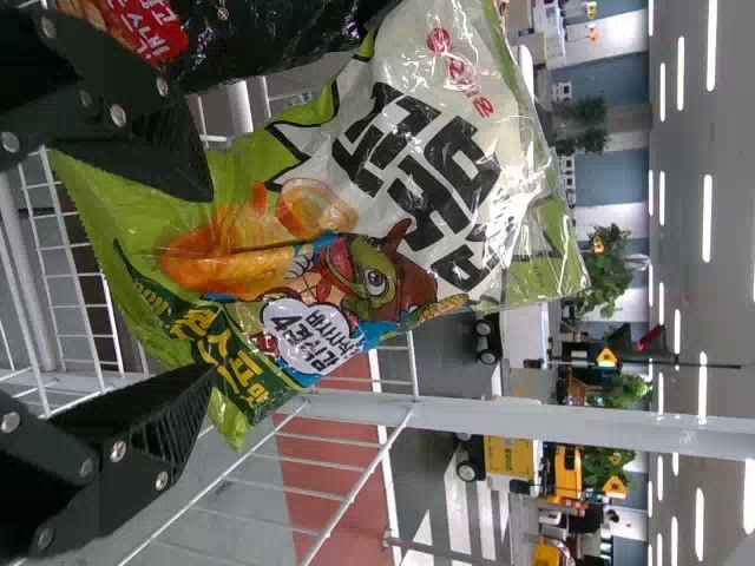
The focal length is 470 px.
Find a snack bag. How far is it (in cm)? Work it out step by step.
Location: (394, 203)
Opposite edges: (124, 312), (539, 127)
Apparent size = sqrt((539 - 124)^2 + (312 - 127)^2) = 454 px
True size: about 20.5 cm
Distance = focal length * true size / apparent size = 470 * 20.5 / 454 = 21.2 cm
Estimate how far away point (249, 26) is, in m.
0.20
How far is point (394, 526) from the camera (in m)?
2.75
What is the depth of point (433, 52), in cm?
19.1
